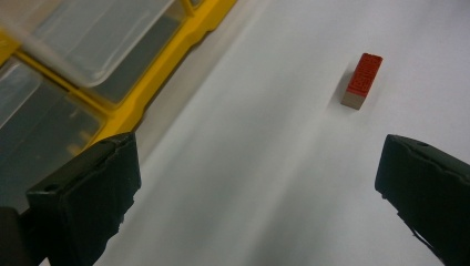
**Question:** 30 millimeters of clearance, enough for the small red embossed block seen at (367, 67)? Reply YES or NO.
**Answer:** YES

